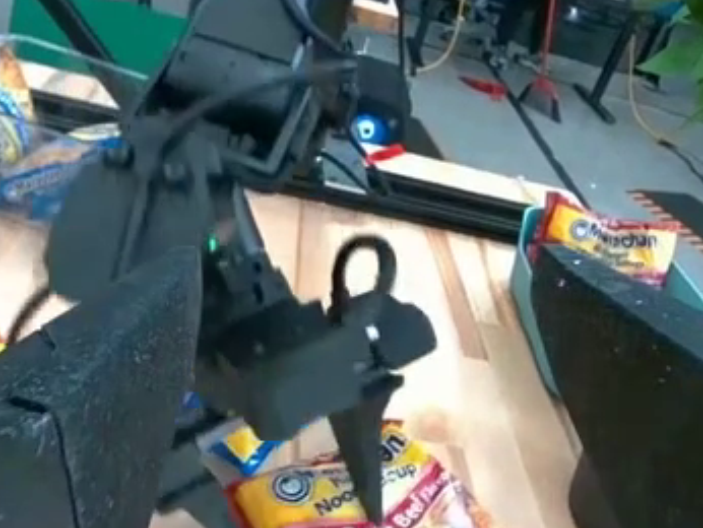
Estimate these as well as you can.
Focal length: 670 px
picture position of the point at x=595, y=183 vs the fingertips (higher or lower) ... higher
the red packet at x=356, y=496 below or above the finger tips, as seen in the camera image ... below
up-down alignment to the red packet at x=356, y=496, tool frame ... down by 227 millimetres
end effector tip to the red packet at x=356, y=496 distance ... 282 millimetres
